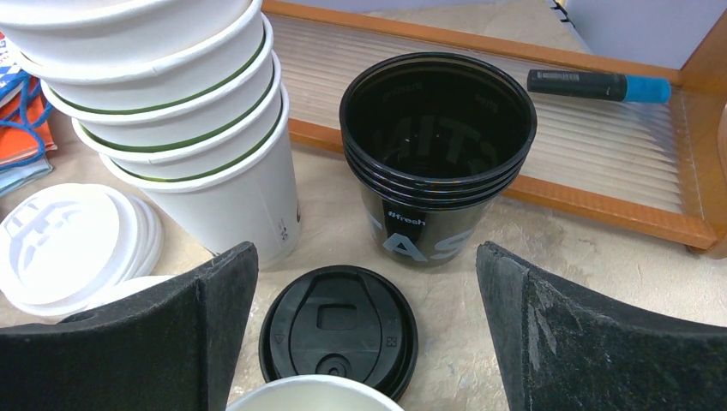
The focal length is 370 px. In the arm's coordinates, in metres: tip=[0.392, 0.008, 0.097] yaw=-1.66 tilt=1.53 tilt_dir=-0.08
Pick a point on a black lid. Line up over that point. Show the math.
Black lid: pixel (339, 324)
Spot straight below the gripper: (373, 311)
Offset right in the image ≈ -0.017 m
Offset up in the image ≈ -0.008 m
Image right, in the arm's axes = (cos(yaw), sin(yaw)) = (cos(-1.66), sin(-1.66)) = (-0.089, -0.996)
Image up, in the arm's axes = (-sin(yaw), cos(yaw)) = (0.996, -0.089)
Move = offset right × image right + offset up × image up = -0.017 × (-0.089, -0.996) + (-0.008) × (0.996, -0.089) = (-0.006, 0.018) m
New position = tip + move = (0.392, 0.008) + (-0.006, 0.018) = (0.386, 0.026) m
Distance to move = √((-0.006)² + 0.018²) = 0.019 m
Already lined up (within 0.02 m)? 0.019 < 0.02, so yes
